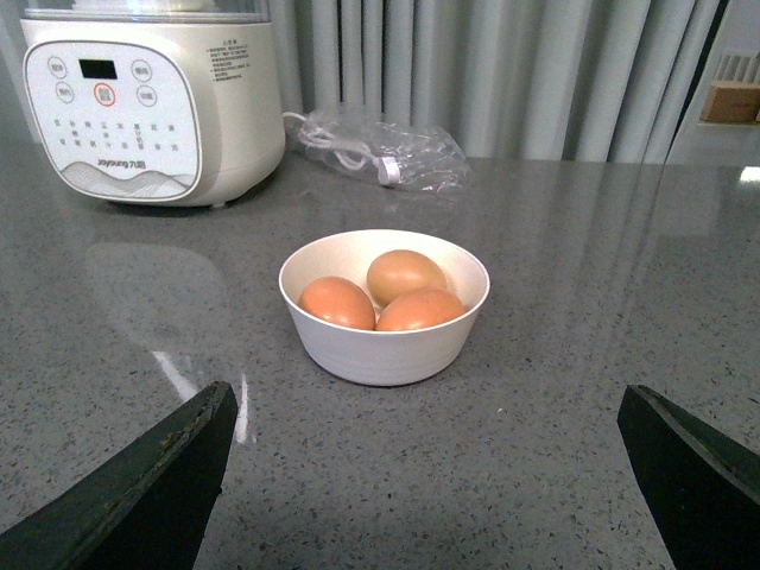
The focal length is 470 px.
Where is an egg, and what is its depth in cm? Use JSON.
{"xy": [334, 299], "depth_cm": 25.5}
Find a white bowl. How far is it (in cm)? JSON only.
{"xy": [362, 356], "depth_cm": 23.5}
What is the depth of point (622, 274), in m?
0.38
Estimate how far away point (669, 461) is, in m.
0.08
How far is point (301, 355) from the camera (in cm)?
27.9
